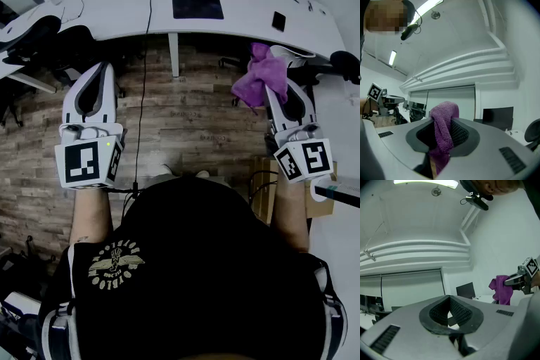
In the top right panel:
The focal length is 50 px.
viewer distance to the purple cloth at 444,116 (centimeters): 9
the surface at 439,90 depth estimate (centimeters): 183
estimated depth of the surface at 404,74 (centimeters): 305
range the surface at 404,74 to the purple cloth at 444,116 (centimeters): 462
